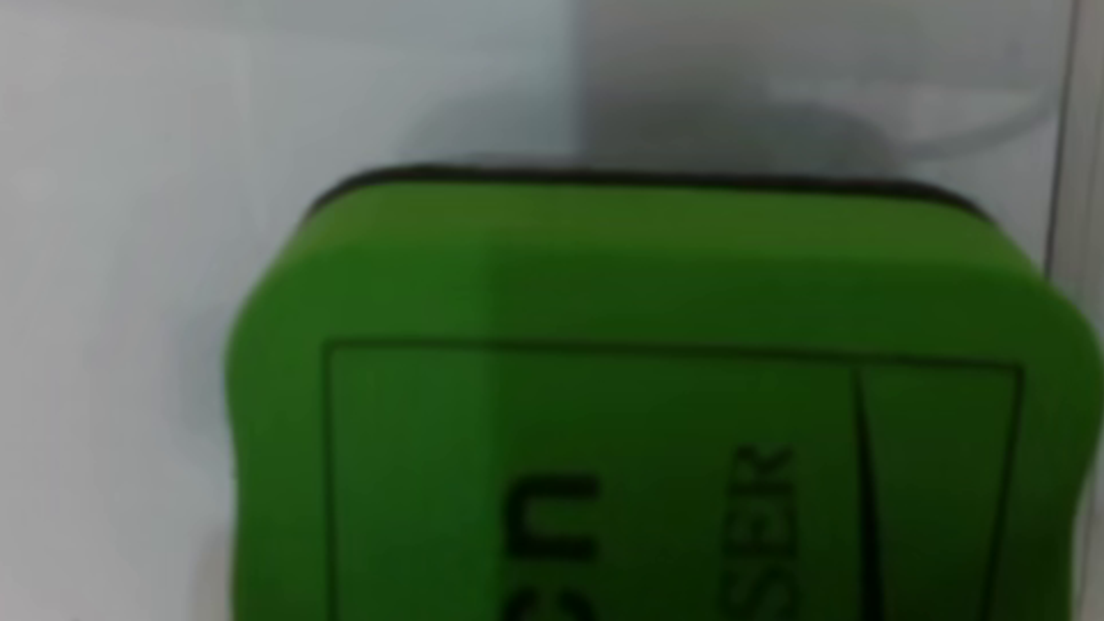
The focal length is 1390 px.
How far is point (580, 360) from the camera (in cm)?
8.9
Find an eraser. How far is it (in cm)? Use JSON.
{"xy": [660, 564], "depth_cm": 9.3}
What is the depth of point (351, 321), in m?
0.09
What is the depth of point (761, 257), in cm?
8.8
